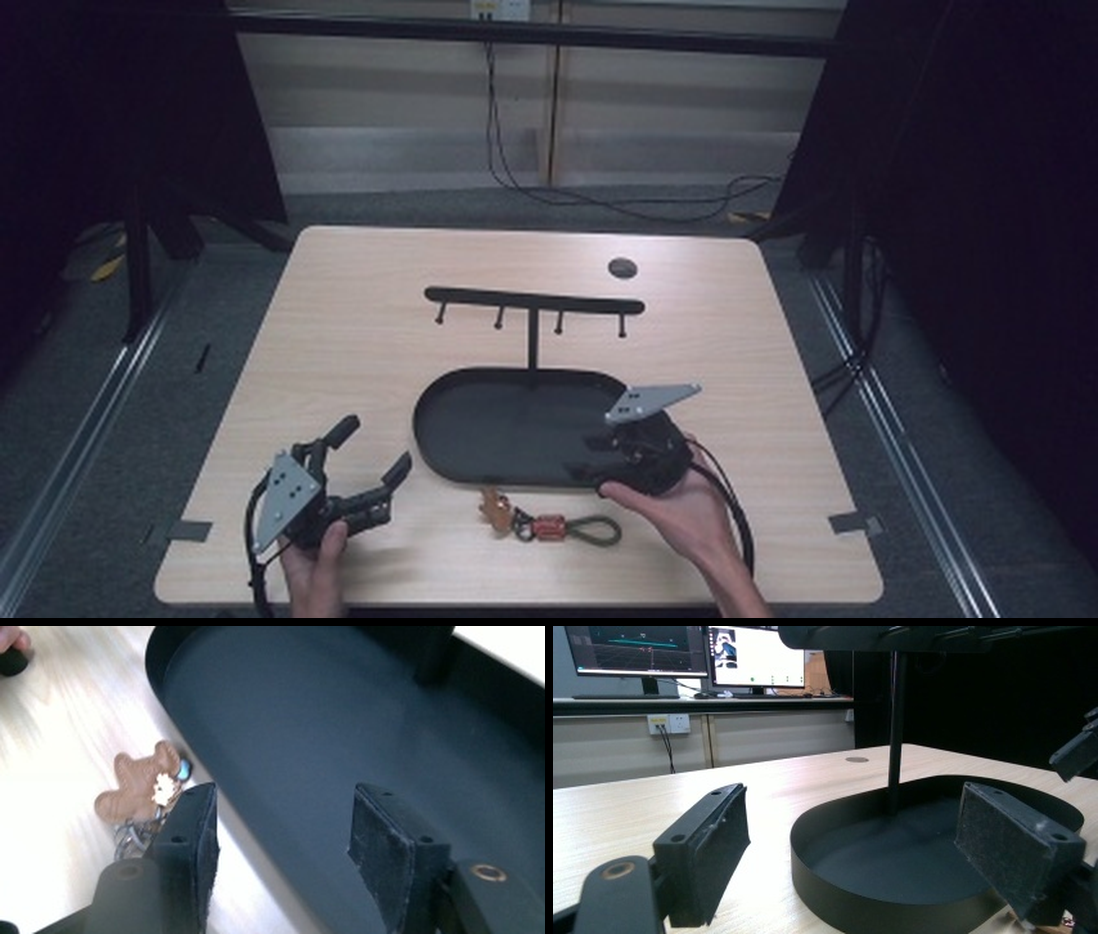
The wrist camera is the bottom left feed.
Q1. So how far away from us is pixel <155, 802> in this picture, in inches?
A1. 7.6 inches.

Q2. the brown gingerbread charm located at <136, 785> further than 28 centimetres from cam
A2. Nope

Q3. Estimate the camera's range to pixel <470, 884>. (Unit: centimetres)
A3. It's about 6.5 centimetres away.

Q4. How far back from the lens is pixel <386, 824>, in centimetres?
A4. The camera is 8.5 centimetres from pixel <386, 824>.

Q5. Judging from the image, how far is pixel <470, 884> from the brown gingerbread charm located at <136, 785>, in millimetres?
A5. roughly 170 millimetres

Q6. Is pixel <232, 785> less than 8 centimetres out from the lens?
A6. Nope

